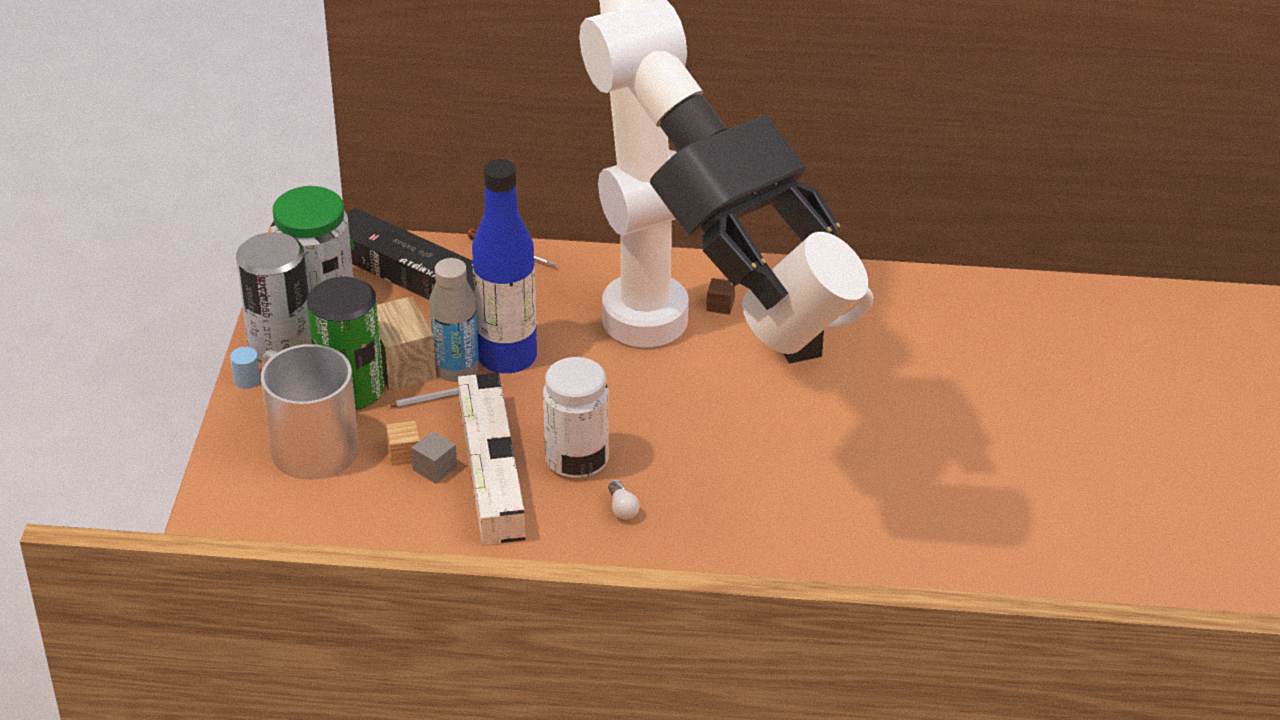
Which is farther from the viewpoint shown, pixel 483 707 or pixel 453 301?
pixel 453 301

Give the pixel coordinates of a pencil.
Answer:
(425, 398)

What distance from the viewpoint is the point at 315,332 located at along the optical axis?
231.5 centimetres

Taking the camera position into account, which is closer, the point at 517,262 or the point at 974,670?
the point at 974,670

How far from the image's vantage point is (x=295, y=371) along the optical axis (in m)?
2.312

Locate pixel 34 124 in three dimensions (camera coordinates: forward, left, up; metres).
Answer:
(4.247, 1.060, 0.412)

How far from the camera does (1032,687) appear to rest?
186.0 cm

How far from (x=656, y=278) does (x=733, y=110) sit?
53.3cm

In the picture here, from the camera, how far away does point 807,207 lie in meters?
2.124

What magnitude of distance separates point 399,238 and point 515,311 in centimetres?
21.7

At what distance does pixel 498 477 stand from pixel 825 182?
844 mm

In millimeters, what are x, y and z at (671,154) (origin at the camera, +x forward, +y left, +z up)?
(2359, -31, 200)

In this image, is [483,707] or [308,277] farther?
[308,277]

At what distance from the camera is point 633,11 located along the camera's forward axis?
6.907 ft

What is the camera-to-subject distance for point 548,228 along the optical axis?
9.942 ft

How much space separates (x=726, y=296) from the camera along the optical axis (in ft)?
8.105

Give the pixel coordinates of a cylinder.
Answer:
[245,367]

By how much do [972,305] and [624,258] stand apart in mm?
373

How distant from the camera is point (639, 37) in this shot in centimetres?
209.1
